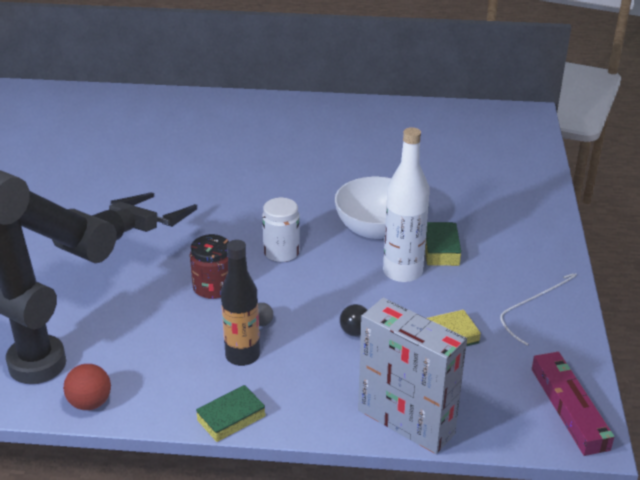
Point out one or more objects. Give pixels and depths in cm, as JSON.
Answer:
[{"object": "ball", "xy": [265, 314], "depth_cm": 169.4}, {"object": "jar", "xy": [281, 229], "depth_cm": 182.0}]

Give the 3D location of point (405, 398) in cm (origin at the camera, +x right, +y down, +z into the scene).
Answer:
(12.9, 23.9, 146.3)

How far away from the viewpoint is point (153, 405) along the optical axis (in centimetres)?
156.3

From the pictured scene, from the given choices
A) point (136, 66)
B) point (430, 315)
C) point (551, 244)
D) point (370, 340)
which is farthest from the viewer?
point (136, 66)

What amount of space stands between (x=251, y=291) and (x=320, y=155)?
699 mm

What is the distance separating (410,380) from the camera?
1436mm

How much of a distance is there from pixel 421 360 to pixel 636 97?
267.2cm

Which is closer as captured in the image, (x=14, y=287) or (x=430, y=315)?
(x=14, y=287)

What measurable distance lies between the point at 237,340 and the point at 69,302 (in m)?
0.366

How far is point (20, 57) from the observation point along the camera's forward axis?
8.092ft

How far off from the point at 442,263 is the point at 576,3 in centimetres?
298.9

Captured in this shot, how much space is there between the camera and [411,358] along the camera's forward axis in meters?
1.411

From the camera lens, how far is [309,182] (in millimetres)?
2105

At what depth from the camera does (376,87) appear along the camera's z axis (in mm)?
2426

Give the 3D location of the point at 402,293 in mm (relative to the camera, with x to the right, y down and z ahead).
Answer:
(153, 99, 1796)

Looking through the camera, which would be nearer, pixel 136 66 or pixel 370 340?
pixel 370 340

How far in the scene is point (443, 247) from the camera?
1.853 m

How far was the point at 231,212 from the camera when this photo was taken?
79.14 inches
